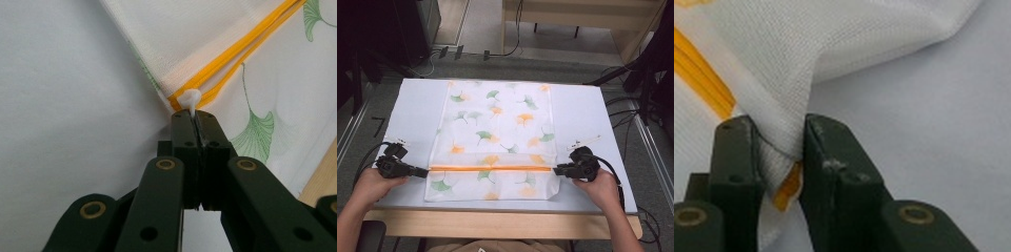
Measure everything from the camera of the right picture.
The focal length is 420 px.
the bag at 848,14 distance from lens: 11.2 centimeters.
the point at 915,26 distance from lens: 11.1 centimeters.
the point at 715,237 distance from lens: 6.1 centimeters.
the point at 771,132 distance from lens: 10.1 centimeters.
the point at 975,183 distance from lens: 12.1 centimeters.
the point at 771,128 distance from lens: 10.2 centimeters.
the point at 971,64 behind the point at 882,23 (depth): 2.1 centimeters.
